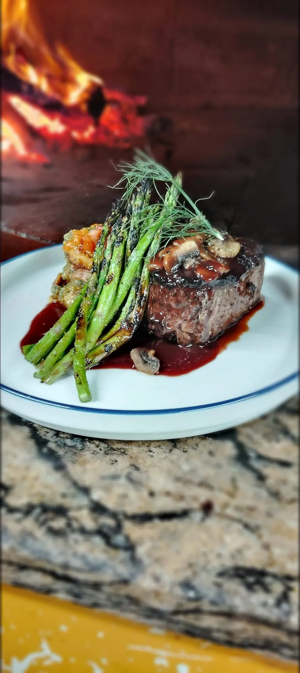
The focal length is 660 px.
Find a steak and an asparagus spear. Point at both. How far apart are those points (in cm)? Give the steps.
Steak: at (205, 299), depth ≈ 51.2 cm
Asparagus spear: at (90, 286), depth ≈ 48.6 cm
Gap across the image ≈ 8.8 cm
Depth gap = 51.2 − 48.6 = 2.6 cm
Straight-line distance = √(gap across the image² + depth gap²) = √(8.8² + 2.6²) = 9.2 cm
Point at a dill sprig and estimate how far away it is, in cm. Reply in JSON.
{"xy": [164, 176], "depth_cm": 47.9}
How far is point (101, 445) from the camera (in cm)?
51.0
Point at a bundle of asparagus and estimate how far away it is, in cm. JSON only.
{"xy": [118, 274], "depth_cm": 46.9}
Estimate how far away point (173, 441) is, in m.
0.502
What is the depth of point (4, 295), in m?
0.576
